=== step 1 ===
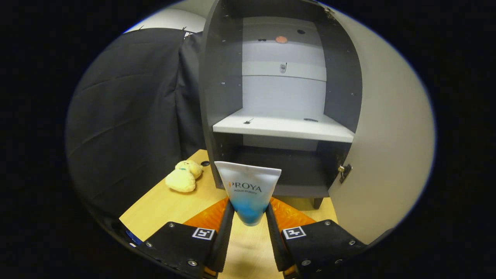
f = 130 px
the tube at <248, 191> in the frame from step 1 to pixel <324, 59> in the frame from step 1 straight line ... 58.4 cm
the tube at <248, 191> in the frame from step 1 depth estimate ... 9.7 cm
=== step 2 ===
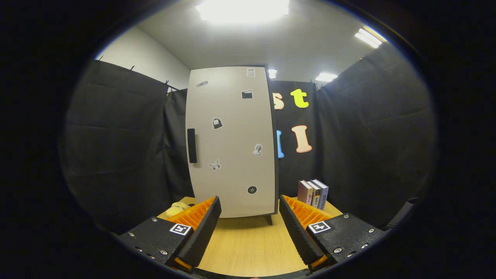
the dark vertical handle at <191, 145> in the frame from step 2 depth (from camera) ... 40.8 cm
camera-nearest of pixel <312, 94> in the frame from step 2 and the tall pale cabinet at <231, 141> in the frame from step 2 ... the tall pale cabinet at <231, 141> in the frame from step 2
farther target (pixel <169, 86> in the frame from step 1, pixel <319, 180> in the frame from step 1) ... pixel <169, 86> in the frame from step 1
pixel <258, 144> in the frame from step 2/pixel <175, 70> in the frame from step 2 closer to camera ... pixel <258, 144> in the frame from step 2
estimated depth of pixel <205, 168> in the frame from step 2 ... 42.1 cm
